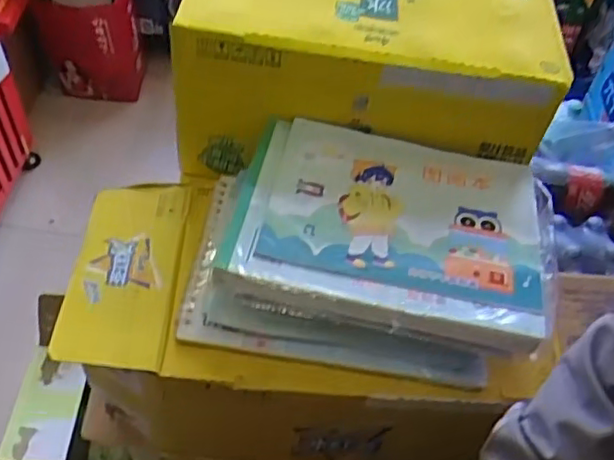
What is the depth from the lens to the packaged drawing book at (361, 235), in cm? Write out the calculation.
Edges: (221, 241), (547, 310)
Real size across the line of sight ≈ 32.8 cm
Size in the image = √((547 - 221)² + (310 - 241)²) = 333 px
Focal length ≈ 640 px
Depth = focal length · real size / size in the image = 640 · 32.8 / 333 = 63.0 cm
